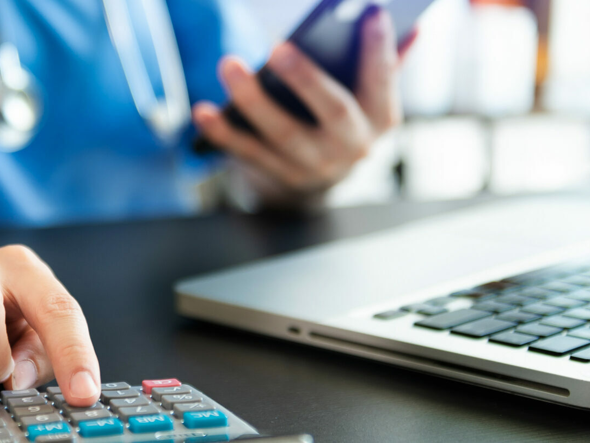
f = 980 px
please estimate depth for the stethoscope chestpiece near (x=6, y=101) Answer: approx. 56.1 cm
